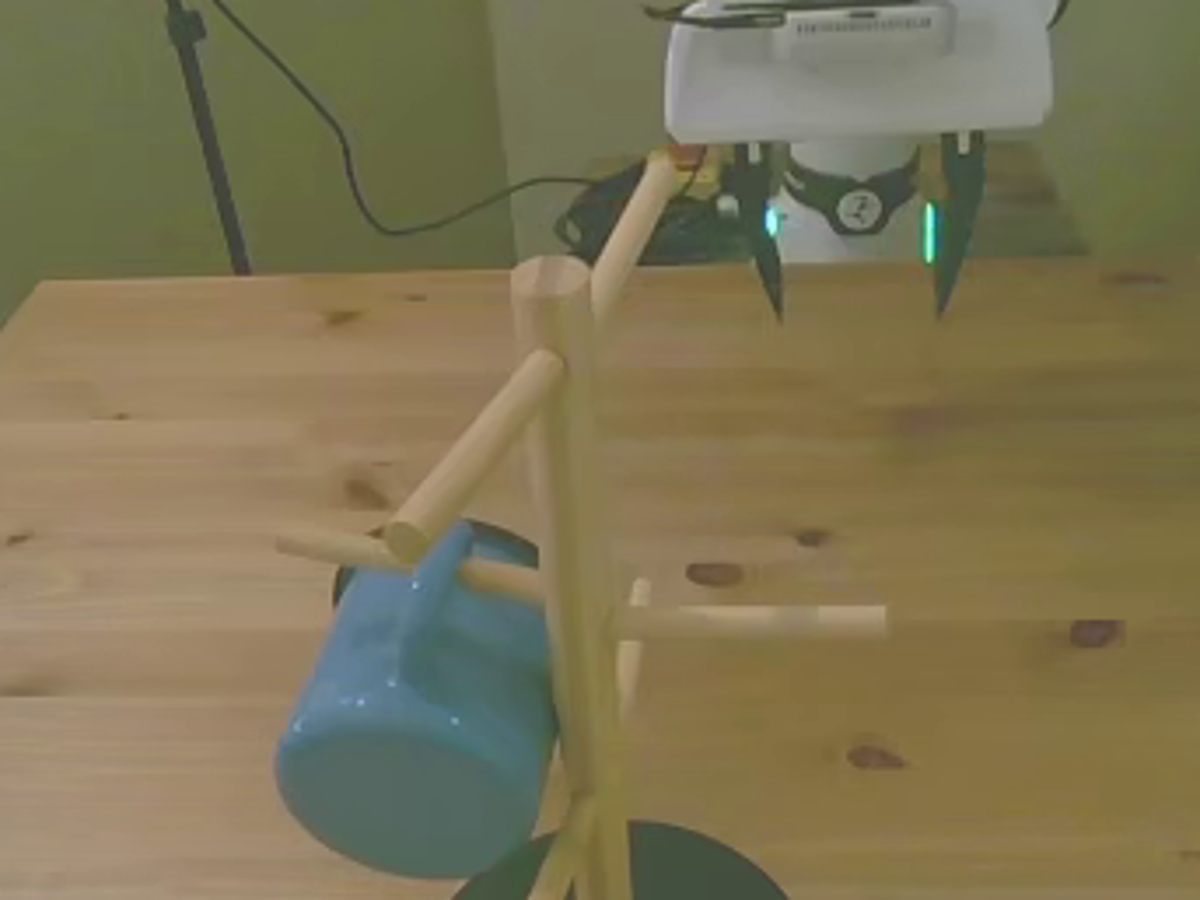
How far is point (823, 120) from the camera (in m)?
0.701
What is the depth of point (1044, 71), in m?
0.685
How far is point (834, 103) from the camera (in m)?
0.698
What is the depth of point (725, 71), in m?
0.698
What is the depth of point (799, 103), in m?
0.699
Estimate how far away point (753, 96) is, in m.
0.700
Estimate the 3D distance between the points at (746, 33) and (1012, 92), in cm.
13.7
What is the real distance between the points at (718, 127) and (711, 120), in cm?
0.5
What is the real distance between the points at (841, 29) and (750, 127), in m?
0.066
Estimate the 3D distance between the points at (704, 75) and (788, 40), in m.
0.046
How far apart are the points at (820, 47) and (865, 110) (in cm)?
3.9
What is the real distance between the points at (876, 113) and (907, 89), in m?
0.020
